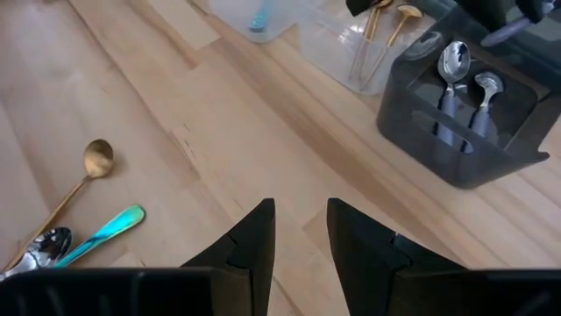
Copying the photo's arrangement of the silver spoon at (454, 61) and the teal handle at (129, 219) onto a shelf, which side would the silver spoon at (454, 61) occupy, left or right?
right
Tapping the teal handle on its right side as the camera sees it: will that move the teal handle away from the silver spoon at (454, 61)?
yes
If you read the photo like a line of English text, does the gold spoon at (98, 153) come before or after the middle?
before
